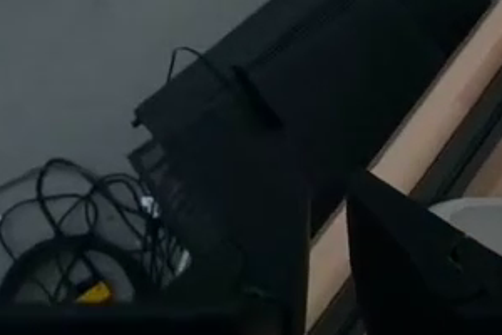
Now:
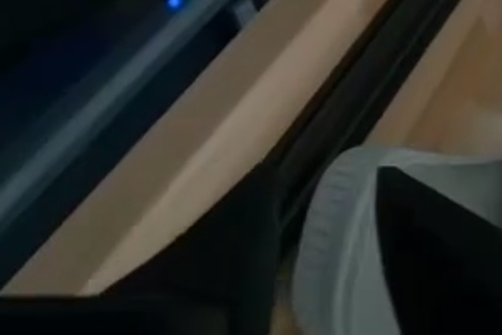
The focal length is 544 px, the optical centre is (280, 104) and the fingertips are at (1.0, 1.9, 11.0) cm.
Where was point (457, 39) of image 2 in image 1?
out of view
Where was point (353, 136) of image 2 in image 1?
[441, 193]
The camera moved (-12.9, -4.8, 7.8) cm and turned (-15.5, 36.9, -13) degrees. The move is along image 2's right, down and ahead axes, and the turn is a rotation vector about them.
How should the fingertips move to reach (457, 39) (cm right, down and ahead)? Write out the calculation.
In image 1: out of view, so can't triangulate
Depth: about 28.3 cm
Right of the camera = (x - centre x) * depth / focal length = (457 - 280) * 28.3 / 544 = 9.2 cm
Down from the camera = (y - centre y) * depth / focal length = (39 - 104) * 28.3 / 544 = -3.4 cm
From the fingertips = (right, down, depth) - fingertips = (9.2, -3.4, 28.3) - (1.0, 1.9, 11.0) = (8.2, -5.3, 17.3) cm
Between the fingers? no
